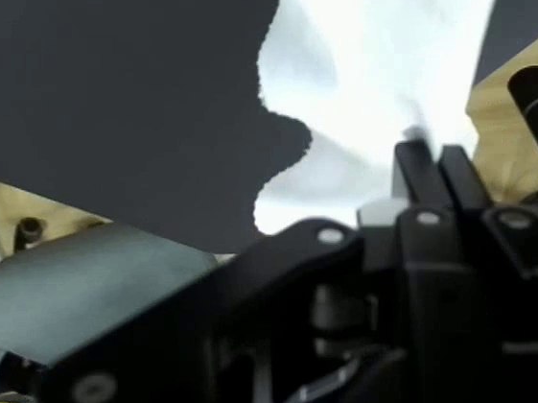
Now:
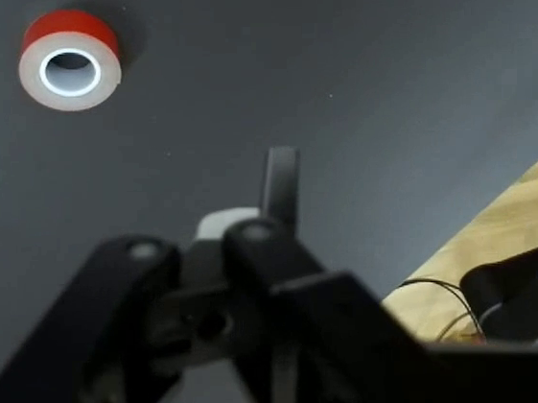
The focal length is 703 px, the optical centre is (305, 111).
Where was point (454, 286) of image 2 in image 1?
hidden
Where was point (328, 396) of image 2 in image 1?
on the gripper
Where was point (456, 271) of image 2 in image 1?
hidden
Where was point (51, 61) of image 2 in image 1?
out of view
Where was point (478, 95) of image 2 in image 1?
out of view
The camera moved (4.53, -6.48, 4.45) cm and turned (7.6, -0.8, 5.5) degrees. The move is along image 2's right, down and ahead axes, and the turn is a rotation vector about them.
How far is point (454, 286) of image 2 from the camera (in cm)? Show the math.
Same point in image 1: hidden, so can't triangulate
Estimated depth ≈ 196.0 cm
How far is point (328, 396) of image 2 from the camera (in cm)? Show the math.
Same point in image 1: it moves with the camera, so can't triangulate
Estimated depth ≈ 8.5 cm
